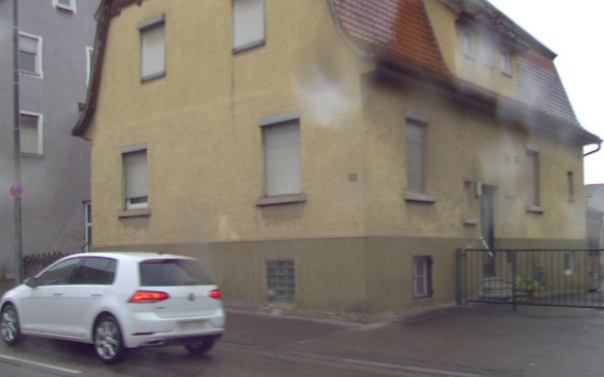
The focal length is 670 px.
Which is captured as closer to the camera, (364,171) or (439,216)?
(364,171)

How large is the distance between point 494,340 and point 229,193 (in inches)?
251

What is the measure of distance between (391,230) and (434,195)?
186 centimetres

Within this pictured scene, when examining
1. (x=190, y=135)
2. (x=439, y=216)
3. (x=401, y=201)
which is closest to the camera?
(x=401, y=201)

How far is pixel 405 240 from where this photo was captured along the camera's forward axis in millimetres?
13026

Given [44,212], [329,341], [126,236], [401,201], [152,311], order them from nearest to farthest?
1. [152,311]
2. [329,341]
3. [401,201]
4. [126,236]
5. [44,212]

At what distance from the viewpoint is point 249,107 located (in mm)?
14062

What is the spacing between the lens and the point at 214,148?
14.7 m

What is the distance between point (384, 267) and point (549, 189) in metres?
8.81

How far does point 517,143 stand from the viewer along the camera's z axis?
58.1ft

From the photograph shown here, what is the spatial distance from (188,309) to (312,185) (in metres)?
5.37

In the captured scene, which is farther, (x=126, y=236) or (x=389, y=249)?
(x=126, y=236)

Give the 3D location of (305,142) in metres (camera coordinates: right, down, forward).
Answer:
(0.06, -0.86, 13.03)

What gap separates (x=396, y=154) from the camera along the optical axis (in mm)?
13130

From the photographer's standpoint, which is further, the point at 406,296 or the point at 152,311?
the point at 406,296

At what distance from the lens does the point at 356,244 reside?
1207cm

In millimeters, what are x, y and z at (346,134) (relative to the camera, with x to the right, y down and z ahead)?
(793, -953, 12452)

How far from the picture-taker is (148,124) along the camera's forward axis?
53.4ft

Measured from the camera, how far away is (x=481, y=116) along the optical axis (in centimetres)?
1614

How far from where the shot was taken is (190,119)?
1525 centimetres

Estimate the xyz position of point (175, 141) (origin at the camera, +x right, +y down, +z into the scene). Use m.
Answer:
(-2.94, -1.06, 15.58)

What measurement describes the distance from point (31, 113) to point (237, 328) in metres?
19.8

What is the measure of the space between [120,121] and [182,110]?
2.50 metres
